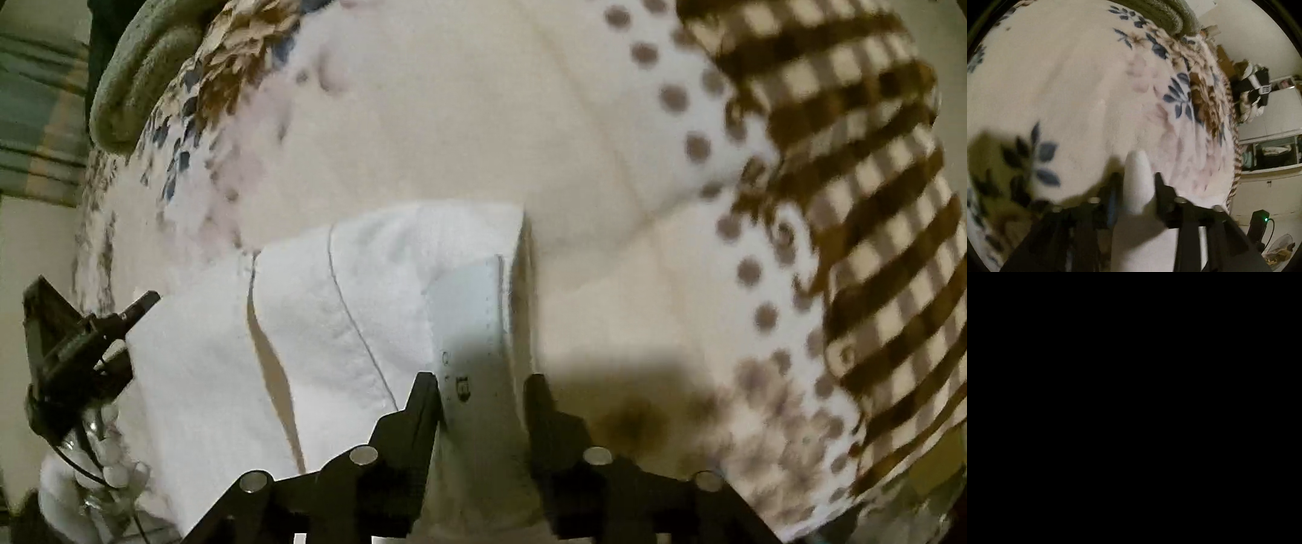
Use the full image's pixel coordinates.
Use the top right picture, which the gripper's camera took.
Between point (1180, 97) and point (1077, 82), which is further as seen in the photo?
point (1180, 97)

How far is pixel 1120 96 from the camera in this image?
130 millimetres

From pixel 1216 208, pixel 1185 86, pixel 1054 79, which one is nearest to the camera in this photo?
pixel 1216 208

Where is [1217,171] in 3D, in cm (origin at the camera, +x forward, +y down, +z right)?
(25.7, 7.1, 19.7)

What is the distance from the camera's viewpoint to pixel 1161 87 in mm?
167

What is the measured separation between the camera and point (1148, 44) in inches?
6.65

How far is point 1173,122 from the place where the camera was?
173mm

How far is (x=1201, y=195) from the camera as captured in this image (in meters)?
0.213

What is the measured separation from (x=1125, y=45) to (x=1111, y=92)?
0.275ft

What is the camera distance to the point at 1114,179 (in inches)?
4.04

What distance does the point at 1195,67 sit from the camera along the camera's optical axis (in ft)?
0.823

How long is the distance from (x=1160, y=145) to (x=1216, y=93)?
0.291m

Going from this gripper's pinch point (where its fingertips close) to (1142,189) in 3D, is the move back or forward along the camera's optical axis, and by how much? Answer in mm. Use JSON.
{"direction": "back", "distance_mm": 42}

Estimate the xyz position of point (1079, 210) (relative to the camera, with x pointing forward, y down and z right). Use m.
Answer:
(0.066, 0.043, -0.034)

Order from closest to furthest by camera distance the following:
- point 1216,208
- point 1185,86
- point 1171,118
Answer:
point 1216,208 → point 1171,118 → point 1185,86

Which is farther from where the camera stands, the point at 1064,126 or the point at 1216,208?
the point at 1064,126

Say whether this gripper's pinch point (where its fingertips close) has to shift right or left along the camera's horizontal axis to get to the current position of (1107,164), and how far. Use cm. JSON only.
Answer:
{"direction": "left", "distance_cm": 2.5}

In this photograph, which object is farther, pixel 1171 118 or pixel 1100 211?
pixel 1171 118

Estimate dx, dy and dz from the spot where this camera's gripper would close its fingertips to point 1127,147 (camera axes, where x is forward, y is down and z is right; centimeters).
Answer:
(0.1, -3.0, -0.8)

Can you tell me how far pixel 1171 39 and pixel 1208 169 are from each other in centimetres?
29.7

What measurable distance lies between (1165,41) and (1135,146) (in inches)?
8.91

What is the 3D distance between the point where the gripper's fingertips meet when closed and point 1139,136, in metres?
0.042

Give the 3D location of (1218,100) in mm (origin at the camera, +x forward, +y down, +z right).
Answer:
(310, -124, 249)

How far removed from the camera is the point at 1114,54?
0.129 m

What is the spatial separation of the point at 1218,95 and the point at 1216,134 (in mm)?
157

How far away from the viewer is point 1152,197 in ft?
0.289

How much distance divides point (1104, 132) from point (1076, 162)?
3.9cm
